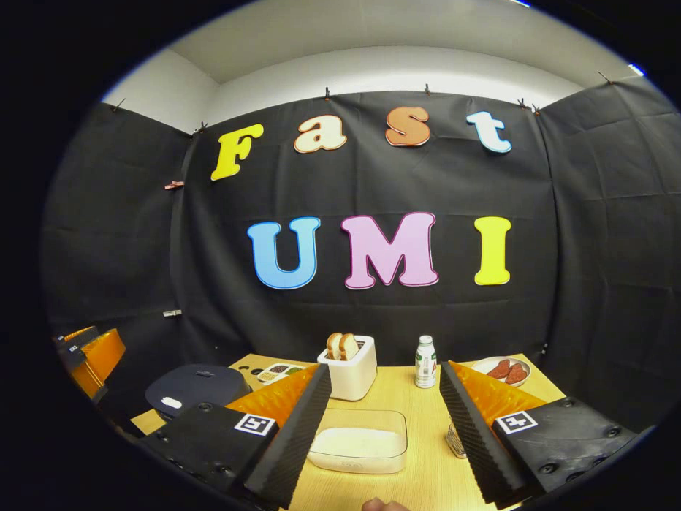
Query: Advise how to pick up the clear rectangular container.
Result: Grip it gently by opposite side walls and keep it level while lifting.
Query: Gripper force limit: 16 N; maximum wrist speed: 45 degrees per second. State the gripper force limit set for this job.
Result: The gripper force limit is 16 N.
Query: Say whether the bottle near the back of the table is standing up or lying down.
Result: The bottle is standing upright.
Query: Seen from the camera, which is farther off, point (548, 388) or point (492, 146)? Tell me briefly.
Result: Probably point (492, 146).
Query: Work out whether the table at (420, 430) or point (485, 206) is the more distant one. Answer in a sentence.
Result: The more distant is point (485, 206).
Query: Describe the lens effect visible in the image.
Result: Strong fisheye distortion with dark, rounded edges.
